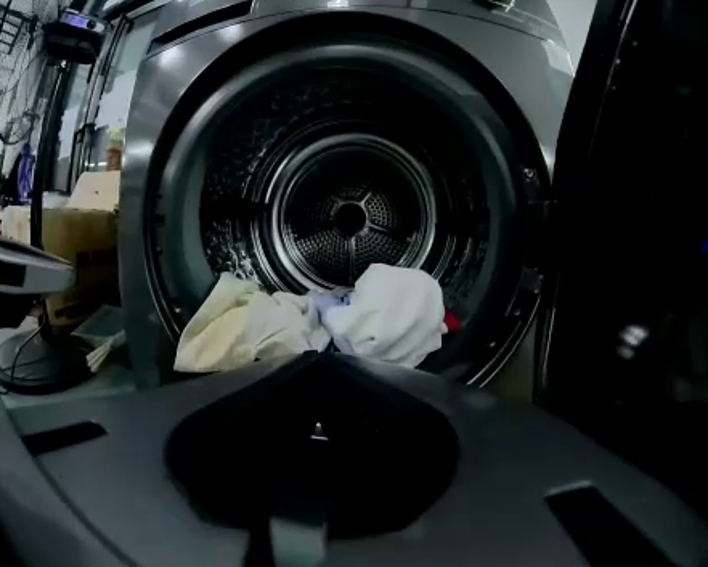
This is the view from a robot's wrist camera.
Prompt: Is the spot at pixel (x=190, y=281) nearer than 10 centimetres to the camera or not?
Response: No

